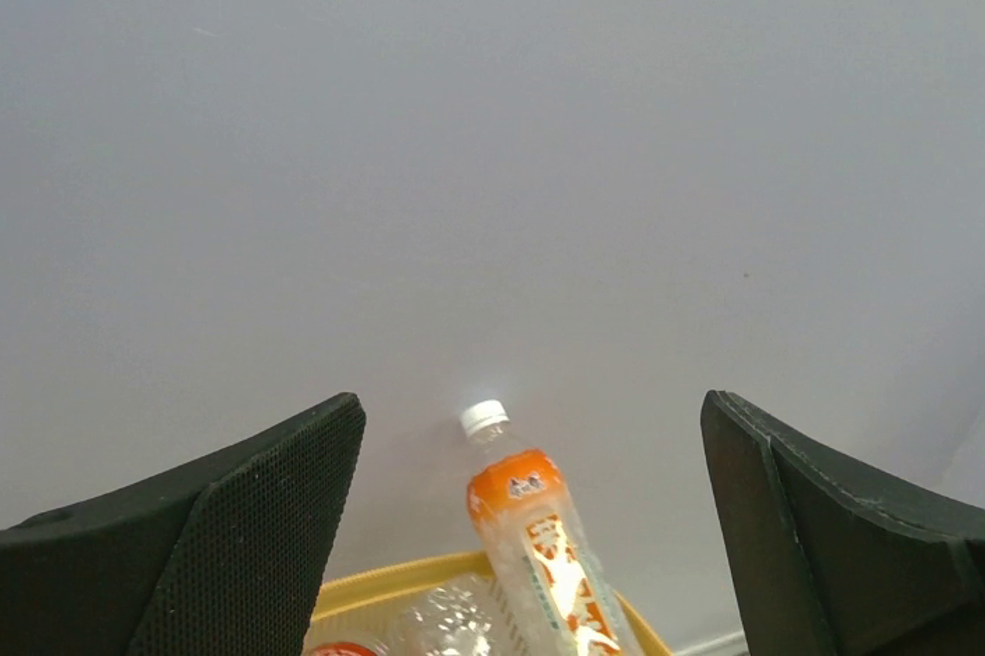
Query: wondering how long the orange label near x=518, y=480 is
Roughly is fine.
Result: 2 in
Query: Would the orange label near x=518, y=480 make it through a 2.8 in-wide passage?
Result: Yes
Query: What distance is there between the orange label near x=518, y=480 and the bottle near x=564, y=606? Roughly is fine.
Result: 3 in
